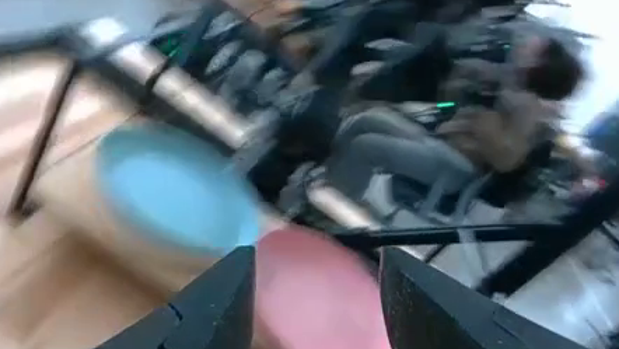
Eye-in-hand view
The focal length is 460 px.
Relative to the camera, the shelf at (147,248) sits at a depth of 38 centimetres.
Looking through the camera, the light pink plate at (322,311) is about 48 centimetres away.
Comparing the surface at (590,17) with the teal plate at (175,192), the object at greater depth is the surface at (590,17).
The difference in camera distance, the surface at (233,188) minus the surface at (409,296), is 45 centimetres.
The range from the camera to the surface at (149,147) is 49 centimetres.
